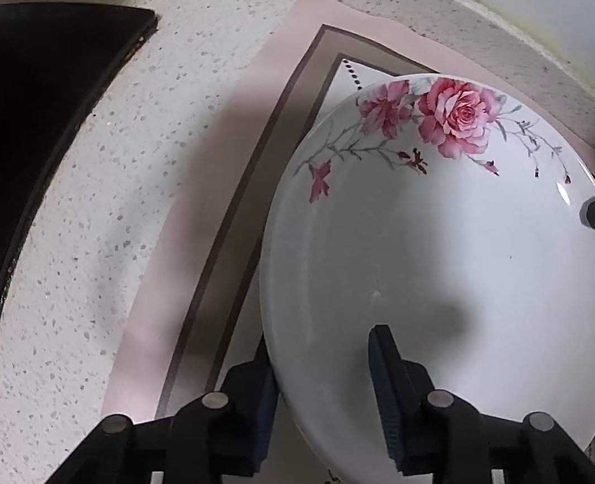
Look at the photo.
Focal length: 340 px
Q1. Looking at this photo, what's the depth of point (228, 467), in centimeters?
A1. 6.5

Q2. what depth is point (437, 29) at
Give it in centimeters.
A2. 20.0

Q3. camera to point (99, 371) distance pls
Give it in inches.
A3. 5.3

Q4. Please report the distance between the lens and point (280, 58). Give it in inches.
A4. 7.3

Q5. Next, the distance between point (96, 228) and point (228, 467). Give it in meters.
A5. 0.134

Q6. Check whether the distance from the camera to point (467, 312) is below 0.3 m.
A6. yes

